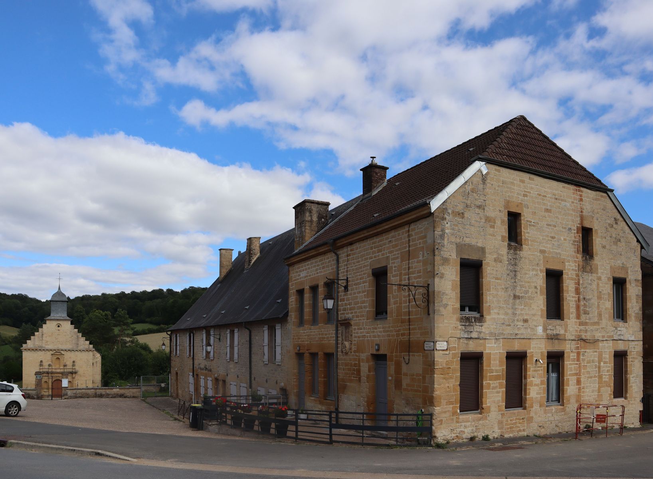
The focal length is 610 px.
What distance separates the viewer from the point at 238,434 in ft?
61.1

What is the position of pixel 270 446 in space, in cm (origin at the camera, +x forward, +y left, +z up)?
(1480, 135, -501)

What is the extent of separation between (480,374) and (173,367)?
31672mm

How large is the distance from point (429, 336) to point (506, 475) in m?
4.20

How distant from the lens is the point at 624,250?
18281mm

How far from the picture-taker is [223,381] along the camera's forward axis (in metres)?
30.7

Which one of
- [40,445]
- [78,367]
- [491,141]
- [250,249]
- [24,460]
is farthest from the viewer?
[78,367]

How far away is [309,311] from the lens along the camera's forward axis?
20781 mm

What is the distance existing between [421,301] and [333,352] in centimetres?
516

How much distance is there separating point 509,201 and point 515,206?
0.22 m

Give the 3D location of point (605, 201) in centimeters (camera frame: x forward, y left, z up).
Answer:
(1789, -816, 110)

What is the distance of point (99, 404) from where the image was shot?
37.9m

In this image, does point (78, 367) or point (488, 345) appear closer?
point (488, 345)

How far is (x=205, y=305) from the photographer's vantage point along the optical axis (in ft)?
127

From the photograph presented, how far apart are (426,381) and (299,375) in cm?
812

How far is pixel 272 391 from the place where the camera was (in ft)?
78.7

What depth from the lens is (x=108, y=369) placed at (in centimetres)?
6141

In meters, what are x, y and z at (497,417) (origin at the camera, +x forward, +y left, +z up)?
(14.93, -4.19, -4.35)

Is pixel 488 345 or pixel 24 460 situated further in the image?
pixel 488 345

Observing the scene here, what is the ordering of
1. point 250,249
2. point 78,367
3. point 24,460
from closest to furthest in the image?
point 24,460 < point 250,249 < point 78,367

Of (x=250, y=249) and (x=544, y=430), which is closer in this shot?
(x=544, y=430)

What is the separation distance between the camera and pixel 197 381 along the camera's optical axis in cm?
3547

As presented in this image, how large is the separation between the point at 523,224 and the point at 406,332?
4199 mm
